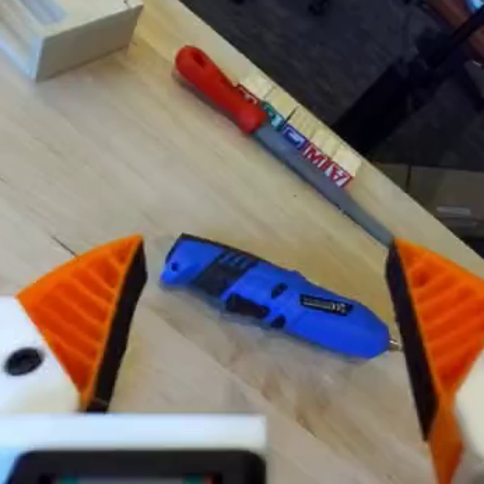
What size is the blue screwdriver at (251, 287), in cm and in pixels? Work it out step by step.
Actual size ≈ 19.8 cm
Endpoints: (165, 255), (389, 340)
Size in the image = √((389 - 165)² + (340 - 255)²) = 240 px
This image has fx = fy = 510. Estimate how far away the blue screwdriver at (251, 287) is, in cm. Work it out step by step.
Distance from the camera = focal length · actual size / size in the image = 510 · 19.8 / 240 = 42.1 cm
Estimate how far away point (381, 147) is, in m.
2.185
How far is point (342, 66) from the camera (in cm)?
234.1
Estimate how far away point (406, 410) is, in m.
0.454
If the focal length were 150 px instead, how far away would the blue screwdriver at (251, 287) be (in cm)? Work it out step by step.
Distance from the camera = focal length · actual size / size in the image = 150 · 19.8 / 240 = 12.4 cm
